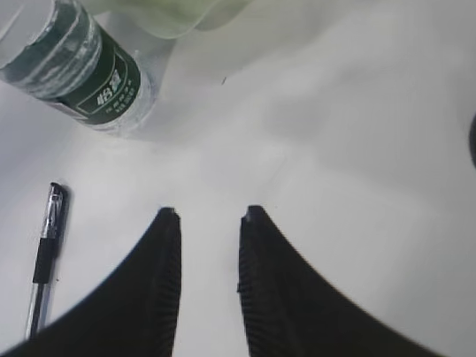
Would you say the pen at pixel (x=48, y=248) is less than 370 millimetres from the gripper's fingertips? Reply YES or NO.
YES
